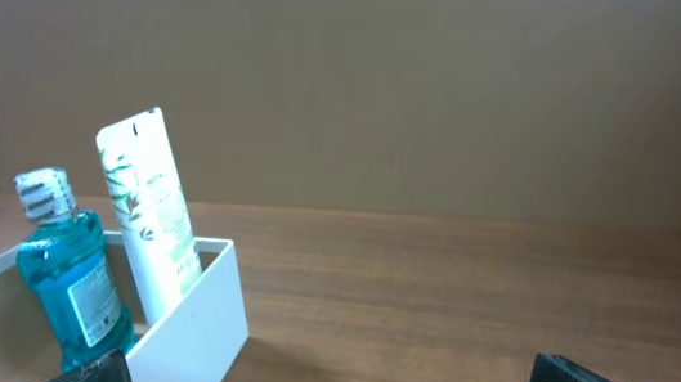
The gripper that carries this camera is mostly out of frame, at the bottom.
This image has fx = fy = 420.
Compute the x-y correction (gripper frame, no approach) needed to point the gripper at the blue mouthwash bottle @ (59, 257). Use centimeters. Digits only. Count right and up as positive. (-19.6, -7.3)
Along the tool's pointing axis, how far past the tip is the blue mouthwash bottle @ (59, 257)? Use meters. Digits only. 0.177
